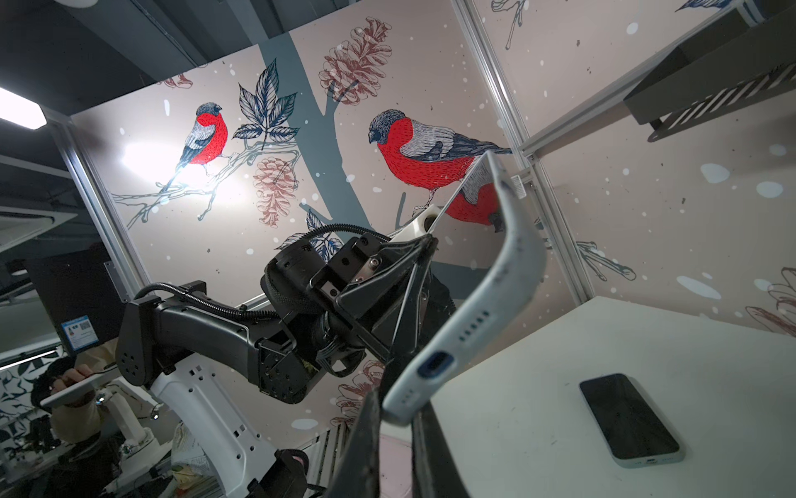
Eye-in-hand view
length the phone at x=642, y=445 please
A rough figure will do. 14 centimetres
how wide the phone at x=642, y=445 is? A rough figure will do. 7 centimetres
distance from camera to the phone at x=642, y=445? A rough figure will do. 35 centimetres
